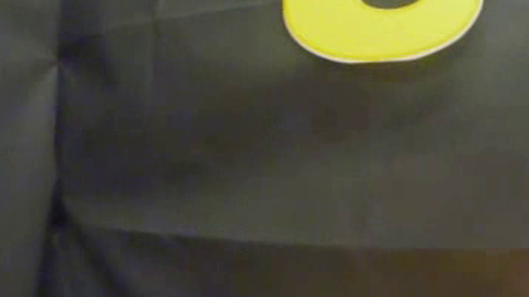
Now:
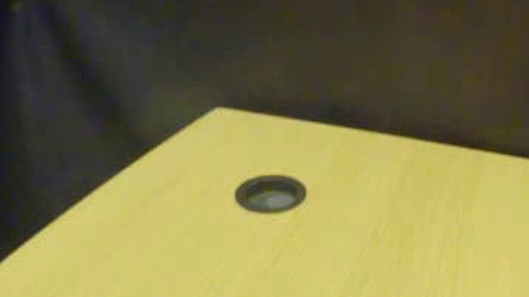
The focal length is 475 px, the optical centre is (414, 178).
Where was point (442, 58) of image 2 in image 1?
[396, 296]
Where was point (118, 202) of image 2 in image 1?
out of view
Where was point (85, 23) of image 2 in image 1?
[132, 267]
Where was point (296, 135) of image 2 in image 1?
out of view
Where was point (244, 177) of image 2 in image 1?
out of view
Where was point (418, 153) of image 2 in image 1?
out of view
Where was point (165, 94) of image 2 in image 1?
out of view
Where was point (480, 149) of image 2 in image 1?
out of view
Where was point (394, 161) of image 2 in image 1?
out of view
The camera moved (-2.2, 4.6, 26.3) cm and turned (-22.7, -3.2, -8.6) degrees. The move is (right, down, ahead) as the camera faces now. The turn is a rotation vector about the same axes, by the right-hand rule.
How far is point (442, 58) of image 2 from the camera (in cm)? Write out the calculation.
In image 1: (396, 296)
Lens distortion: too large to triangulate
Estimated depth ≈ 43.2 cm
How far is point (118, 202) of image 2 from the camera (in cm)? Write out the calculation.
In image 1: out of view, so can't triangulate
Estimated depth ≈ 32.3 cm
